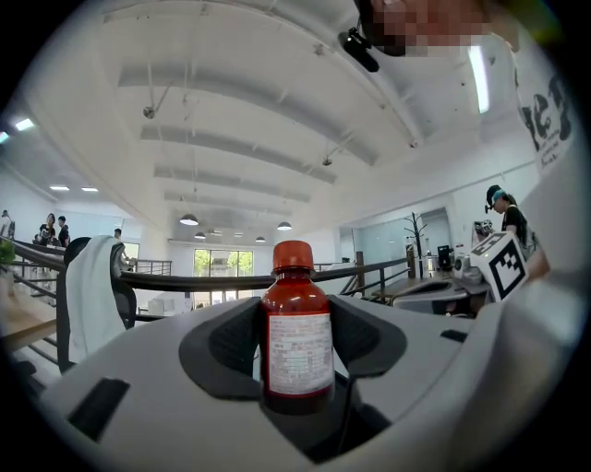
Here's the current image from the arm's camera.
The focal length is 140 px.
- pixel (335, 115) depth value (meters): 2.22
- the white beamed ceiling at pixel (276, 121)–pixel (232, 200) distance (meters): 3.72
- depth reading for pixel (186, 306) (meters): 5.04
